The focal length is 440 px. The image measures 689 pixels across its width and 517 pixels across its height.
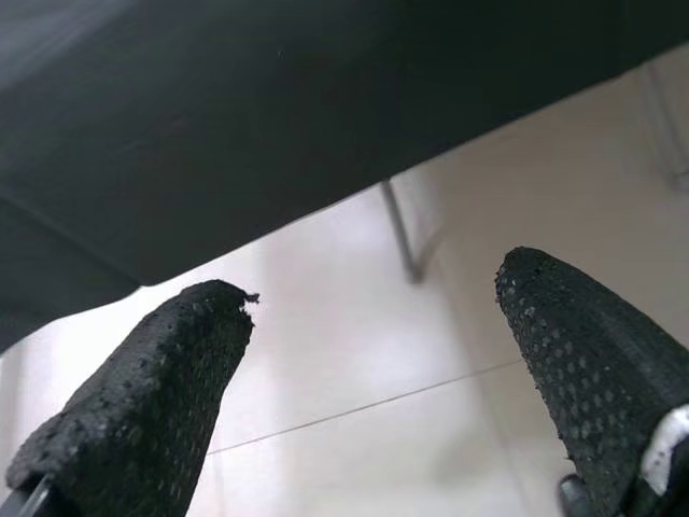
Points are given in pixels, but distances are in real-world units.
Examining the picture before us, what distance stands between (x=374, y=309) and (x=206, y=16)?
0.738 meters

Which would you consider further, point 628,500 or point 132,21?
point 132,21

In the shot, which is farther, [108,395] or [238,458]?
[238,458]

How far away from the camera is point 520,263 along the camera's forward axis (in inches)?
3.59

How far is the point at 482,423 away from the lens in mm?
701

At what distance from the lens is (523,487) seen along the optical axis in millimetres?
641

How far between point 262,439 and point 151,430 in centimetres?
88.7

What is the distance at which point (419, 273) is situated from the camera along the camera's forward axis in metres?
0.831

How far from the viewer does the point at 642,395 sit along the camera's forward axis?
0.058 m

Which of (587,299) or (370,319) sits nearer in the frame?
(587,299)

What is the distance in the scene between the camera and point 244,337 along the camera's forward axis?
0.102m

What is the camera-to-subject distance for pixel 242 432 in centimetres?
89.4

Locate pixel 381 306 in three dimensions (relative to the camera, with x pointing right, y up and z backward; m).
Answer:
(0.066, -0.096, -0.845)

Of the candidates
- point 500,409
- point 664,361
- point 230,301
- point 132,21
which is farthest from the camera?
point 500,409

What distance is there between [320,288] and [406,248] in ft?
0.654

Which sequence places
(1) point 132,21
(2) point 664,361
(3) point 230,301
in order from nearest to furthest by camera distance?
(2) point 664,361 → (3) point 230,301 → (1) point 132,21

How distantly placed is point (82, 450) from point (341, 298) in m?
0.838

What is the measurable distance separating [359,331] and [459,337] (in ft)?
0.626

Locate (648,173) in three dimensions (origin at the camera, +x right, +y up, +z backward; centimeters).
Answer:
(54.2, 14.8, -78.6)

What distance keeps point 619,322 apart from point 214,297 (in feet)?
0.233

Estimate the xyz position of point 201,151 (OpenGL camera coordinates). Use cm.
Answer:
(-6.3, 4.5, -19.1)

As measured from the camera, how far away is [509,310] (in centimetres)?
9.5

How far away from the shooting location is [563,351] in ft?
0.243
